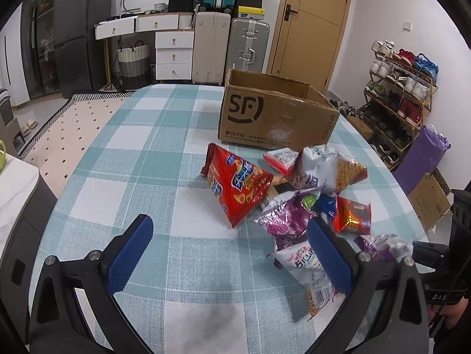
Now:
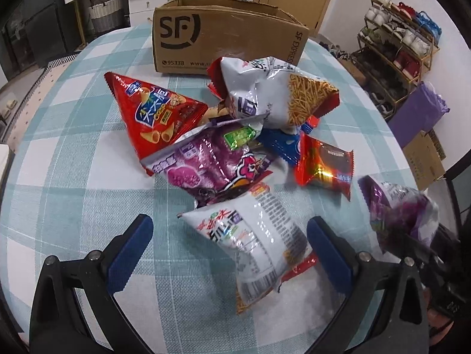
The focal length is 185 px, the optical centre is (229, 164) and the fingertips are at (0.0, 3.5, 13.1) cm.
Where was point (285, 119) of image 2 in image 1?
[333, 187]
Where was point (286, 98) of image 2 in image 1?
[335, 174]
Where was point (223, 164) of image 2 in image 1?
[301, 218]
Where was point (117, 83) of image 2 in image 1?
[219, 154]
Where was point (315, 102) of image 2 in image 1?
[352, 176]
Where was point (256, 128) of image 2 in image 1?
[317, 194]
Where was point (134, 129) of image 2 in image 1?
[228, 192]
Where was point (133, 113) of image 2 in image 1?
[229, 179]
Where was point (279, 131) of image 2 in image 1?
[324, 195]
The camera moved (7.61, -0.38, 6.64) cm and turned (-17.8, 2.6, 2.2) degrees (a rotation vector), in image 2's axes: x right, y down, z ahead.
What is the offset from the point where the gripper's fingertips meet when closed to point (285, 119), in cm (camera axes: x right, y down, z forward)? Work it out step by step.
Same point in image 1: (333, 187)
Lens distortion: too large to triangulate
Estimated depth: about 13.6 cm
Right of the camera: about 4.3 cm
Down from the camera: about -3.5 cm
From the fingertips = (right, down, depth) - fingertips = (4.3, -3.5, 13.6) - (0.0, 3.5, 13.1) = (4.3, -7.0, 0.5) cm
Between the fingers? no
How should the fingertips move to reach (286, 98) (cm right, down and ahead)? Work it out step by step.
Same point in image 1: (335, 174)
Lens distortion: too large to triangulate
Estimated depth: about 12.5 cm
Right of the camera: about 4.2 cm
Down from the camera: about -4.9 cm
From the fingertips = (right, down, depth) - fingertips = (4.2, -4.9, 12.5) - (0.0, 3.5, 13.1) = (4.2, -8.4, -0.6) cm
Between the fingers? no
